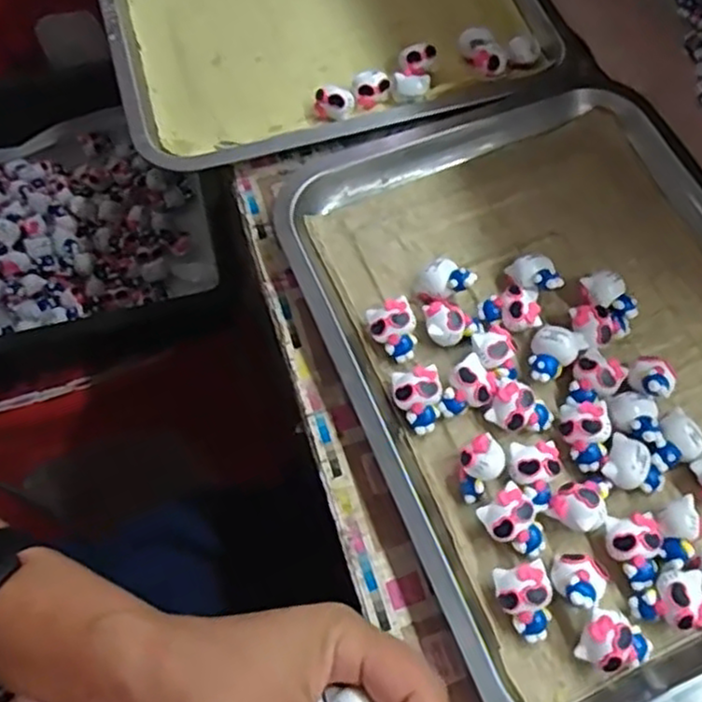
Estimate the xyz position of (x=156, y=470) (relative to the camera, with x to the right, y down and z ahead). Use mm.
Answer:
(-188, 117, 714)

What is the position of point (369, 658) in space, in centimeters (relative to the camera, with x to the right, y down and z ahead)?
(0.7, 11.6, 27.3)

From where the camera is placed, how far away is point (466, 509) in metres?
0.367

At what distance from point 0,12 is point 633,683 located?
1.158 metres

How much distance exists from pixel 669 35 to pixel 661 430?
0.300 m

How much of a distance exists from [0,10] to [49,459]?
726mm

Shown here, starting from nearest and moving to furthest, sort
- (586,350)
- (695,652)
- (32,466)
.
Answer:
(695,652) < (586,350) < (32,466)

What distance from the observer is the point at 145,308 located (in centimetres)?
60.4

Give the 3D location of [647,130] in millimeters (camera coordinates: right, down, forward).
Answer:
(194, -145, 455)

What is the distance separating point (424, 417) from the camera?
0.375 m

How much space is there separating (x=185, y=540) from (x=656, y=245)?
36.3 cm

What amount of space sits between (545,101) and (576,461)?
0.241 meters

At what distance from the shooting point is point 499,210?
1.464ft

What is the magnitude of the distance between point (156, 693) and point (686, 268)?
36.0cm

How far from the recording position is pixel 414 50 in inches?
18.87

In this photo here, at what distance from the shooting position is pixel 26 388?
668 mm

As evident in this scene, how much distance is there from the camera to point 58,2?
105.9 cm

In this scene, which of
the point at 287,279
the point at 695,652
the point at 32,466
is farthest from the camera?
the point at 32,466

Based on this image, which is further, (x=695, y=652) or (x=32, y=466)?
(x=32, y=466)

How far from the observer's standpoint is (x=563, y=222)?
0.443 m

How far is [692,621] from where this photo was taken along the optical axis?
0.325 meters

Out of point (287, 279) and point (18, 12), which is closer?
point (287, 279)

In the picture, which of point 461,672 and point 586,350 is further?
point 586,350
